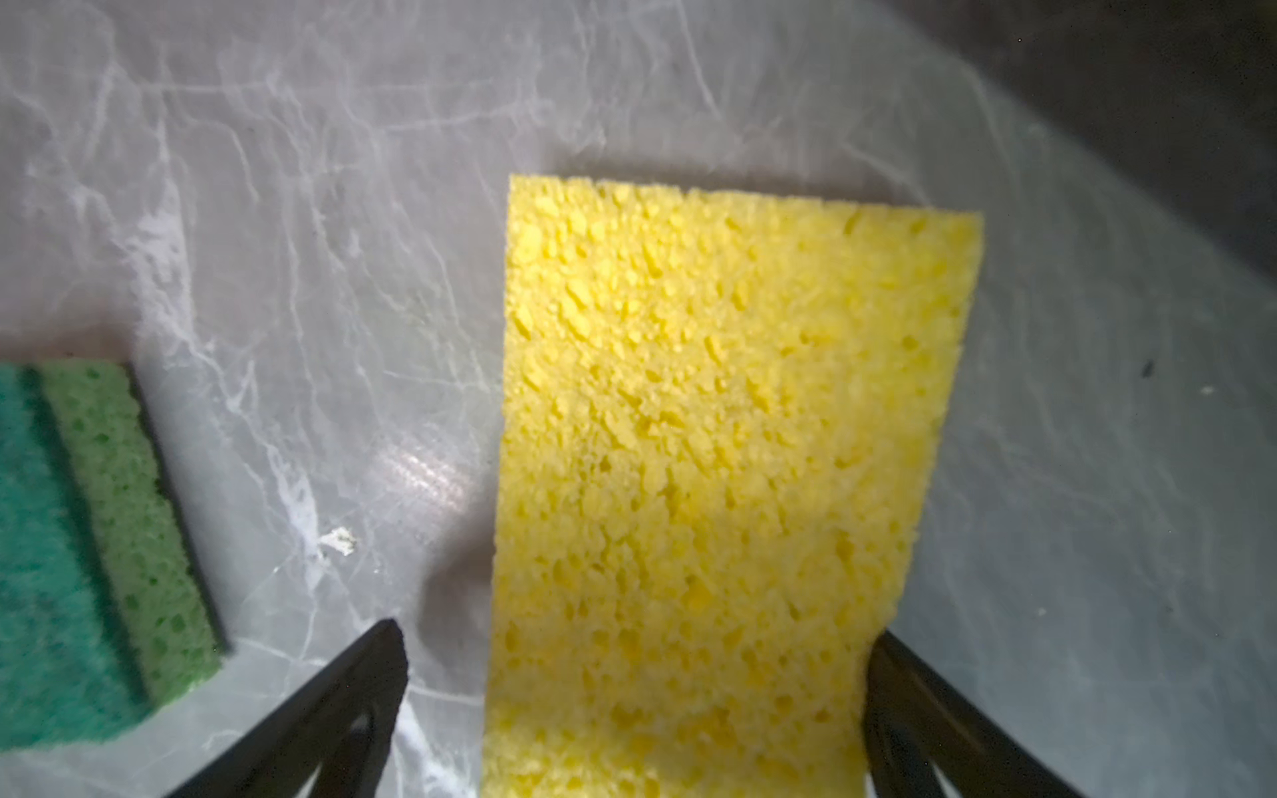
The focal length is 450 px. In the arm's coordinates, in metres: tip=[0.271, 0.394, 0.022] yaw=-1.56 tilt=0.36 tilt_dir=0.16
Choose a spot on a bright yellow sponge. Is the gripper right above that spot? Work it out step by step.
Bright yellow sponge: at (733, 336)
Going straight down, the gripper lands at: (627, 645)
Error right in the picture ≈ 0.019 m
Error up in the picture ≈ 0.062 m
Picture right, in the arm's axes = (cos(yaw), sin(yaw)) = (cos(-1.56), sin(-1.56)) = (0.011, -1.000)
Picture up, in the arm's axes = (-sin(yaw), cos(yaw)) = (1.000, 0.011)
Move = error right × picture right + error up × picture up = 0.019 × (0.011, -1.000) + 0.062 × (1.000, 0.011) = (0.062, -0.018) m
New position = tip + move = (0.271, 0.394) + (0.062, -0.018) = (0.333, 0.376) m
Distance to move = √(0.062² + (-0.018)²) = 0.065 m
Lined up (within 0.02 m)? 0.065 ≥ 0.02, so no
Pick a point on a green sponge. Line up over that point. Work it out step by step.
Green sponge: at (108, 633)
Going straight down, the gripper lands at: (627, 645)
Error right in the picture ≈ -0.099 m
Error up in the picture ≈ 0.007 m
Picture right, in the arm's axes = (cos(yaw), sin(yaw)) = (cos(-1.56), sin(-1.56)) = (0.011, -1.000)
Picture up, in the arm's axes = (-sin(yaw), cos(yaw)) = (1.000, 0.011)
Move = error right × picture right + error up × picture up = -0.099 × (0.011, -1.000) + 0.007 × (1.000, 0.011) = (0.006, 0.099) m
New position = tip + move = (0.271, 0.394) + (0.006, 0.099) = (0.277, 0.493) m
Distance to move = √(0.006² + 0.099²) = 0.099 m
Lined up before moving (within 0.02 m)? 0.099 ≥ 0.02, so no
